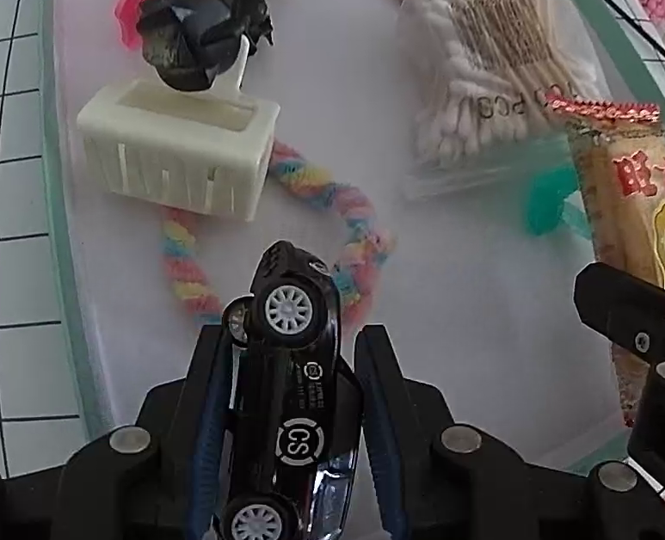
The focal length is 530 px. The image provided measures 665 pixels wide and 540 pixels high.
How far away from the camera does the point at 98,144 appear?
12.8 centimetres

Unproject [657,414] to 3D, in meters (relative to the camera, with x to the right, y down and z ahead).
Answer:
(0.056, 0.027, 0.077)

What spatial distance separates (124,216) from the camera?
0.16 m

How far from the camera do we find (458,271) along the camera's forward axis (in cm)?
17.5

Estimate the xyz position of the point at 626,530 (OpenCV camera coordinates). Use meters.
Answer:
(0.042, 0.038, 0.060)

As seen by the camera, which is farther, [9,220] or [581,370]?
[581,370]

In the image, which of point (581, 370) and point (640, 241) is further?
point (581, 370)

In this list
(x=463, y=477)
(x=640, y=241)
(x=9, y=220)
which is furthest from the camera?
(x=9, y=220)

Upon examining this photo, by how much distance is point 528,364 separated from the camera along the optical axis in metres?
0.17

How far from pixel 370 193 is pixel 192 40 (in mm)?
83

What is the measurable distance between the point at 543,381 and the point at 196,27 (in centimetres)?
15.4

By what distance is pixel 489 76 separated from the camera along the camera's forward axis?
0.16 m

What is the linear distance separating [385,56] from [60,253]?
0.461ft

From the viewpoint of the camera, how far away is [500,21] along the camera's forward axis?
0.16m

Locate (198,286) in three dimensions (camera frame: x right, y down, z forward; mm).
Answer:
(-39, 5, 150)

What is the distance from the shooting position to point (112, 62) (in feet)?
0.56

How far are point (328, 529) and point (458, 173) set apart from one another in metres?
0.12

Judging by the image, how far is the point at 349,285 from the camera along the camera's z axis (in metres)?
0.14

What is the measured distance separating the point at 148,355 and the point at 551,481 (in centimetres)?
11.5

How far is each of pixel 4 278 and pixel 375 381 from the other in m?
0.12

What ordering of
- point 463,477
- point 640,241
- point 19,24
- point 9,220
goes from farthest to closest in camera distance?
point 19,24 > point 9,220 > point 640,241 > point 463,477

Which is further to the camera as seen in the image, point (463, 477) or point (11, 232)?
point (11, 232)

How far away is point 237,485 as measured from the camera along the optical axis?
0.314ft
